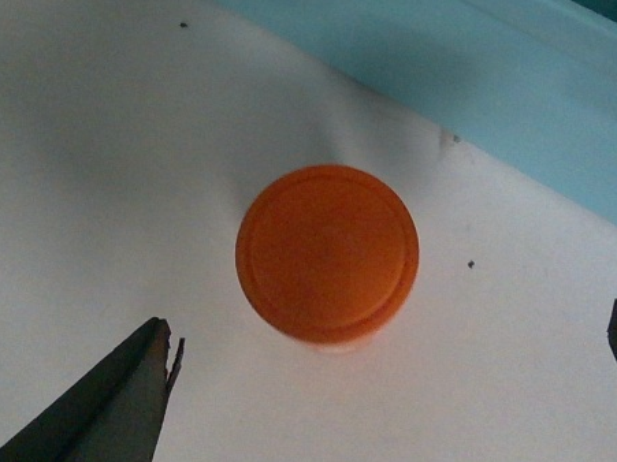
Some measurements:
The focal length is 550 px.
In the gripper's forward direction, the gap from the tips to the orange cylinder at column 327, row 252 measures 1.6 in.
